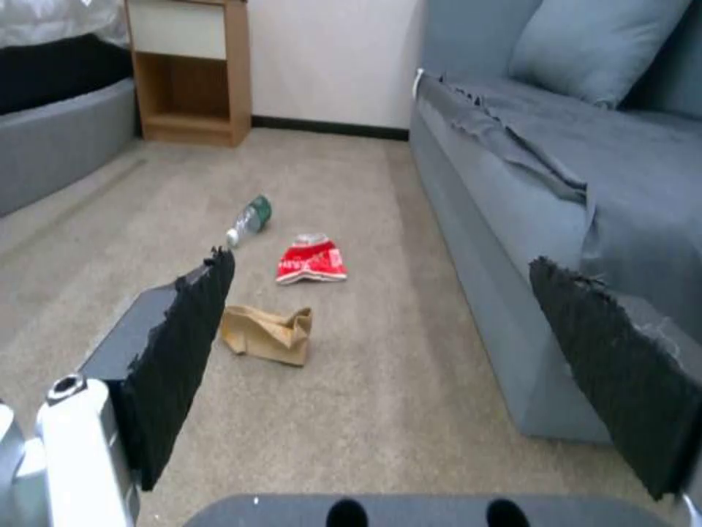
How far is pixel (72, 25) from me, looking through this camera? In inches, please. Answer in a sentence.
Its depth is about 44.6in.
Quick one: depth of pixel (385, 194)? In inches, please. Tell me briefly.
Close to 51.1in.
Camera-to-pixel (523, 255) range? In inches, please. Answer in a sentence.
Its depth is about 21.1in.
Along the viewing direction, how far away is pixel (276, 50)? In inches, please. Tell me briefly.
Roughly 68.0in from the viewpoint.
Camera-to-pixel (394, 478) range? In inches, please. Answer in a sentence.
That's 20.2in.
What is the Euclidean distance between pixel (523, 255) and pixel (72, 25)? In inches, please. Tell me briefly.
roughly 55.6in
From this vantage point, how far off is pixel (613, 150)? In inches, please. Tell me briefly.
Looks like 24.7in.
